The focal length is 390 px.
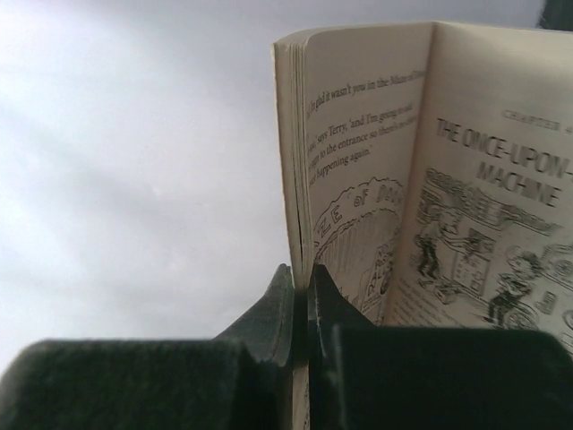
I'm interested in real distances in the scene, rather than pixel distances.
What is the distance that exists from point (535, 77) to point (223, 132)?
0.359m

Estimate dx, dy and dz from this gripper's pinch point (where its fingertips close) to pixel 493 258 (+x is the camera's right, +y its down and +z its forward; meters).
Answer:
(0.093, 0.000, 0.033)

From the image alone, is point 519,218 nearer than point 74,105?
Yes

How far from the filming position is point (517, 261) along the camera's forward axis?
17.4 cm

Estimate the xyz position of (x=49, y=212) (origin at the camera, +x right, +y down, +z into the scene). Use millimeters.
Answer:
(-308, -3, 521)

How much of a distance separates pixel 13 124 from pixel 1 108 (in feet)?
0.068

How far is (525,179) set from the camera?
0.547 ft

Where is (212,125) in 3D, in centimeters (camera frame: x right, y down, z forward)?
(-8.6, -10.5, 46.3)

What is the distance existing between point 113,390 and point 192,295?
1.810ft

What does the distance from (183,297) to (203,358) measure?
1.834 feet

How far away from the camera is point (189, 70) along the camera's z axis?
0.440 m

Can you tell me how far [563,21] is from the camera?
32.8 centimetres

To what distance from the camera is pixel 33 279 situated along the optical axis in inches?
22.27

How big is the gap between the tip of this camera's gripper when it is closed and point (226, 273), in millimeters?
409

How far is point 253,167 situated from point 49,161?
0.252 m

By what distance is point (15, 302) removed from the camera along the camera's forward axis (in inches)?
22.99

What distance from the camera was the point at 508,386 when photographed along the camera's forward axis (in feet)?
0.098

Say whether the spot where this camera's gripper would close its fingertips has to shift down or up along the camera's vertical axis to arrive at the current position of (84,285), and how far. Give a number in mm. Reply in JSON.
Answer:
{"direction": "down", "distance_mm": 79}

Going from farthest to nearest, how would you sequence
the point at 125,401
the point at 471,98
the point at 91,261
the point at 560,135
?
the point at 91,261, the point at 471,98, the point at 560,135, the point at 125,401

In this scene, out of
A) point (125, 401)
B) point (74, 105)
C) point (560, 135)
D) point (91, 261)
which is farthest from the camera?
point (91, 261)

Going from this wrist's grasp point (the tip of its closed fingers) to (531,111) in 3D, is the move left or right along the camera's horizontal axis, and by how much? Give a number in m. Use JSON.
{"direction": "right", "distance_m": 0.099}

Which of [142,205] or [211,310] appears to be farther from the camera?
[211,310]

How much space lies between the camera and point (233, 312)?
22.40 inches

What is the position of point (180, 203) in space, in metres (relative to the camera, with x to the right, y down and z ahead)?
(-0.135, -0.014, 0.505)

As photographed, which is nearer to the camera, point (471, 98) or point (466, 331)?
point (466, 331)

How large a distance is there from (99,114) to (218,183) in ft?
0.515

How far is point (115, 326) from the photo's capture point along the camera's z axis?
1.938ft
